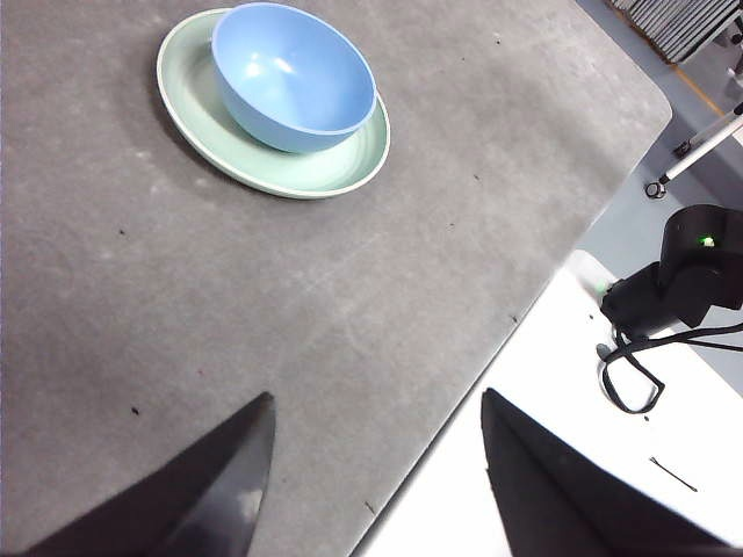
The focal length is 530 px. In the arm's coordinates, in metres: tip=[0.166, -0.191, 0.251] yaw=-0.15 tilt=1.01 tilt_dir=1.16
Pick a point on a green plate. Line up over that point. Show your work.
Green plate: at (329, 173)
Where the gripper would land: (227, 543)
Offset right in the picture ≈ 0.038 m
Offset up in the picture ≈ 0.291 m
Picture right, in the arm's axes = (cos(yaw), sin(yaw)) = (cos(-0.15), sin(-0.15)) = (0.989, -0.149)
Picture up, in the arm's axes = (-sin(yaw), cos(yaw)) = (0.149, 0.989)
Move = offset right · picture right + offset up · picture up = 0.038 · (0.989, -0.149) + 0.291 · (0.149, 0.989) = (0.081, 0.282) m
Target = tip + move = (0.166, -0.191) + (0.081, 0.282) = (0.247, 0.091) m
Length of the move = √(0.081² + 0.282²) = 0.293 m
Lined up before moving (within 0.02 m)? 0.293 ≥ 0.02, so no
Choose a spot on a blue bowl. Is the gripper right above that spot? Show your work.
Blue bowl: at (295, 81)
Where the gripper would land: (227, 543)
Offset right in the picture ≈ -0.004 m
Offset up in the picture ≈ 0.380 m
Picture right, in the arm's axes = (cos(yaw), sin(yaw)) = (cos(-0.15), sin(-0.15)) = (0.989, -0.149)
Picture up, in the arm's axes = (-sin(yaw), cos(yaw)) = (0.149, 0.989)
Move = offset right · picture right + offset up · picture up = -0.004 · (0.989, -0.149) + 0.380 · (0.149, 0.989) = (0.053, 0.376) m
Target = tip + move = (0.166, -0.191) + (0.053, 0.376) = (0.219, 0.185) m
Length of the move = √(0.053² + 0.376²) = 0.380 m
Lined up (within 0.02 m)? 0.380 ≥ 0.02, so no
